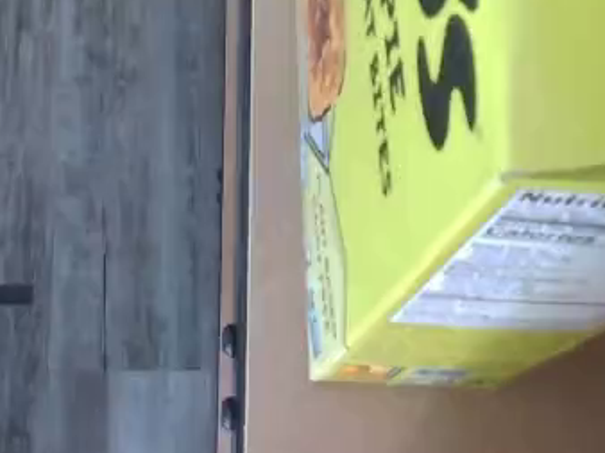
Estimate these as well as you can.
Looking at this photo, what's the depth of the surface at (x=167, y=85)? 1081 mm
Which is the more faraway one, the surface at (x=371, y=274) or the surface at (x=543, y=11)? the surface at (x=371, y=274)
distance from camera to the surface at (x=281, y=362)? 273 mm
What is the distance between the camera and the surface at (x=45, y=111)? 1061 mm
